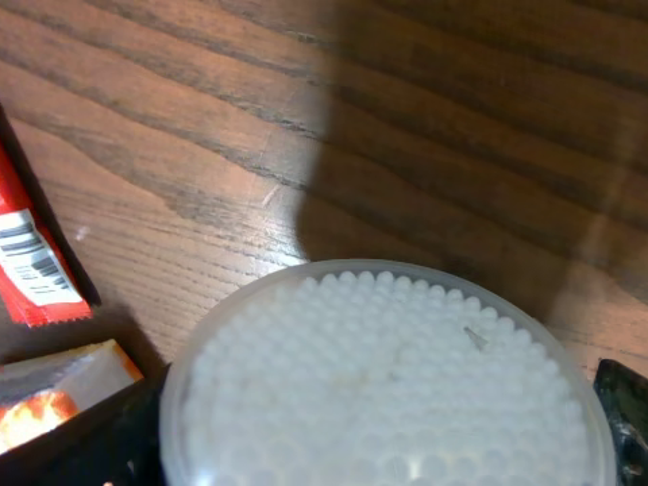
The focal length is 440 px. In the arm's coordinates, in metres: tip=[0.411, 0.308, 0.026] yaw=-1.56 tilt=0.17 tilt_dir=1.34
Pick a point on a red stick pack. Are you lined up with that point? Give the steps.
Red stick pack: pixel (22, 267)
Where the gripper would land: (408, 317)
Offset right in the picture: about -0.117 m
Offset up in the picture: about 0.010 m
Picture right, in the arm's axes = (cos(yaw), sin(yaw)) = (cos(-1.56), sin(-1.56)) = (0.011, -1.000)
Picture up, in the arm's axes = (-sin(yaw), cos(yaw)) = (1.000, 0.011)
Move = offset right * picture right + offset up * picture up = -0.117 * (0.011, -1.000) + 0.010 * (1.000, 0.011) = (0.009, 0.117) m
New position = tip + move = (0.411, 0.308) + (0.009, 0.117) = (0.420, 0.425) m
Length of the move = sqrt(0.009^2 + 0.117^2) = 0.117 m
Lined up (within 0.02 m)? 0.117 >= 0.02, so no
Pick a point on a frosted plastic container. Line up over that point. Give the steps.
Frosted plastic container: pixel (247, 436)
Where the gripper would land: (408, 317)
Offset right in the picture: about -0.020 m
Offset up in the picture: about 0.011 m, ignoring height (the point only appears below the landing spot because of the viewpoint)
Picture right, in the arm's axes = (cos(yaw), sin(yaw)) = (cos(-1.56), sin(-1.56)) = (0.011, -1.000)
Picture up, in the arm's axes = (-sin(yaw), cos(yaw)) = (1.000, 0.011)
Move = offset right * picture right + offset up * picture up = -0.020 * (0.011, -1.000) + 0.011 * (1.000, 0.011) = (0.011, 0.020) m
New position = tip + move = (0.411, 0.308) + (0.011, 0.020) = (0.422, 0.328) m
Length of the move = sqrt(0.011^2 + 0.020^2) = 0.023 m
Lined up already (within 0.02 m)? 0.023 >= 0.02, so no
